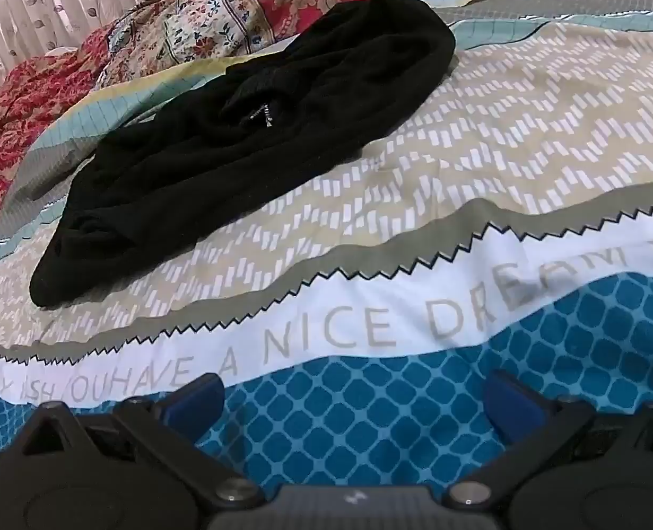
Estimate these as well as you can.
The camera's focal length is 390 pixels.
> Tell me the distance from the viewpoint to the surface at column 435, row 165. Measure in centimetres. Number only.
20
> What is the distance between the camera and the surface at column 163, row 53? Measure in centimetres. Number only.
59
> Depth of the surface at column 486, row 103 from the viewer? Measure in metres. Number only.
0.24
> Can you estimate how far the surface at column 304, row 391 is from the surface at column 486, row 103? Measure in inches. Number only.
9
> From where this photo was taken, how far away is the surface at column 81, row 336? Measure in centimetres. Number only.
26
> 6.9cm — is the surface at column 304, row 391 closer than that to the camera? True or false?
False.
